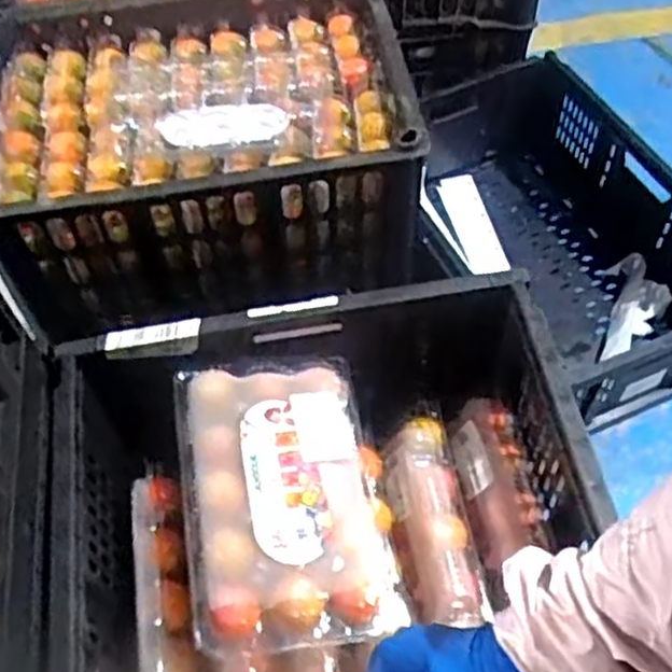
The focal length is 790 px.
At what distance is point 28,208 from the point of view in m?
0.73

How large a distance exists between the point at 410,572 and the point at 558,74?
3.078ft

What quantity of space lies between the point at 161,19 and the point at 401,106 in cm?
33.5

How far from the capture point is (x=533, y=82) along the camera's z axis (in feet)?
4.27

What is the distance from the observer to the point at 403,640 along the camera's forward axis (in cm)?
48.8

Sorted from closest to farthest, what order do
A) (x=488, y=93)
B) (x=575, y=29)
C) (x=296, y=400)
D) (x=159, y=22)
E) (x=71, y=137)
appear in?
(x=296, y=400)
(x=71, y=137)
(x=159, y=22)
(x=488, y=93)
(x=575, y=29)

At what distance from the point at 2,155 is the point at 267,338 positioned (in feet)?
1.27

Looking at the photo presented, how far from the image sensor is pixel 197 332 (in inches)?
25.21

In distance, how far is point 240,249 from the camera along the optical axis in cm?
86.7

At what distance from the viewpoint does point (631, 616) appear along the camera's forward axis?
1.330ft

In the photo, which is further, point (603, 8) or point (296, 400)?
point (603, 8)

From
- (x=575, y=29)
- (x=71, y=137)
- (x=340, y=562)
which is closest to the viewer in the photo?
(x=340, y=562)

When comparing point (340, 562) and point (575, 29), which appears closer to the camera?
point (340, 562)

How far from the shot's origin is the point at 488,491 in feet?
2.14

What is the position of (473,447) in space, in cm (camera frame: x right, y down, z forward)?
(11.7, 9.5, 67.4)

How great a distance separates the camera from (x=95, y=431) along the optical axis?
69.5 centimetres

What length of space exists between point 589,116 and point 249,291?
66.9 centimetres

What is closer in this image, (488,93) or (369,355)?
(369,355)

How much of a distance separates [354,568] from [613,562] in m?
0.22

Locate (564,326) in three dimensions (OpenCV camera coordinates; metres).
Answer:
(0.366, -0.014, 1.267)

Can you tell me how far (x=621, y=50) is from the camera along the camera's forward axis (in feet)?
6.77

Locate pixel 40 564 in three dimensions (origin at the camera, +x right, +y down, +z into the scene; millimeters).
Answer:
(-204, 158, 537)

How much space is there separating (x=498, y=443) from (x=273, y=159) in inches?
14.35
